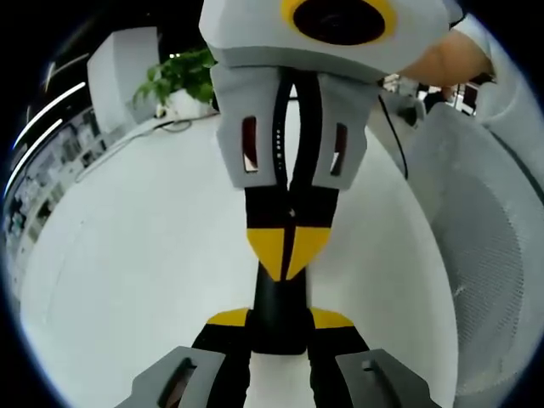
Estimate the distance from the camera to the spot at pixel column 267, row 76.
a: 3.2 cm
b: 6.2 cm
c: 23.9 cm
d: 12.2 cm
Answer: b
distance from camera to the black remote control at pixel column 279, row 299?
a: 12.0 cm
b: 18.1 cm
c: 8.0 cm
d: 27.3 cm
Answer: a
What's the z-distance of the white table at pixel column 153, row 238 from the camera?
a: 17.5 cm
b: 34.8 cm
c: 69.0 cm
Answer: a
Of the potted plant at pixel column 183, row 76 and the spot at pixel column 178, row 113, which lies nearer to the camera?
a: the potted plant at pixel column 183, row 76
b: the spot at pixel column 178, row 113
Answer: a
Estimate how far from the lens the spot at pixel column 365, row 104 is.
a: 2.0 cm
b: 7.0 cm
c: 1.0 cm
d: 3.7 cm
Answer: b
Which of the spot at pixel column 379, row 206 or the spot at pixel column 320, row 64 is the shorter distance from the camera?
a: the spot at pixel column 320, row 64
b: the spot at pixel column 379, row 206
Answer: a
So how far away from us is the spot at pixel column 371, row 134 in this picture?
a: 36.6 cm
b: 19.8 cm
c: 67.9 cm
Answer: a
